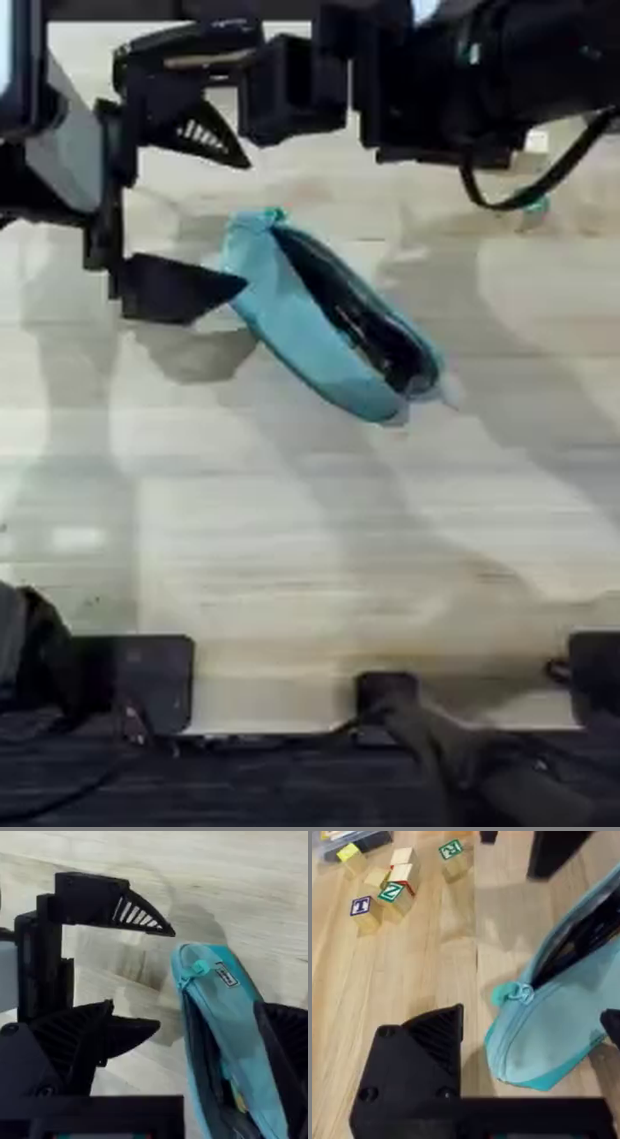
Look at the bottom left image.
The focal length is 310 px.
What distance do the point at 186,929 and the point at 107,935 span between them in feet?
0.43

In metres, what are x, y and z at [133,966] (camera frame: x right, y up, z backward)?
(-0.029, 0.026, -0.449)

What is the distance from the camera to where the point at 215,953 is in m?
0.35

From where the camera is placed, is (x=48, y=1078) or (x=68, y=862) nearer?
(x=48, y=1078)

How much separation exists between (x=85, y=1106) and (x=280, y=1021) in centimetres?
9.8

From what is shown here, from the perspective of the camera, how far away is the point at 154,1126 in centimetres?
9.6

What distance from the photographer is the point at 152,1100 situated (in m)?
0.10

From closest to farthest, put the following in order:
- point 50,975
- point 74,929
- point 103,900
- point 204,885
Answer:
1. point 103,900
2. point 50,975
3. point 204,885
4. point 74,929

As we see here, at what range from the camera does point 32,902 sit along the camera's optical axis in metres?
0.56

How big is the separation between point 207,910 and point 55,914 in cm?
20.3

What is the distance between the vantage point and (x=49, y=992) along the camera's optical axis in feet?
0.94

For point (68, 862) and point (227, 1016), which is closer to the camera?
point (227, 1016)

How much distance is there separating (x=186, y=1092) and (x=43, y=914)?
0.894 feet

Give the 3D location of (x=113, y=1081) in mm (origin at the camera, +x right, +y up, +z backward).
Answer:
(-58, -140, -459)

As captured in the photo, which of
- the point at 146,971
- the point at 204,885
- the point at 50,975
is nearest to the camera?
the point at 50,975

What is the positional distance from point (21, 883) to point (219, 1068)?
0.49 meters

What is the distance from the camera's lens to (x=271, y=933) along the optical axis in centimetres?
35.0

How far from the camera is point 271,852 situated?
0.35 meters

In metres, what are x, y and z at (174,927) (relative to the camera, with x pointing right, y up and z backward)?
(0.028, 0.076, -0.416)

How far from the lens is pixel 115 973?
0.47m

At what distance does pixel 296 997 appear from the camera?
33.3 centimetres

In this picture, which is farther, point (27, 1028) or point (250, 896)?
point (250, 896)

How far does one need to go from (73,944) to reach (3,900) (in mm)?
205
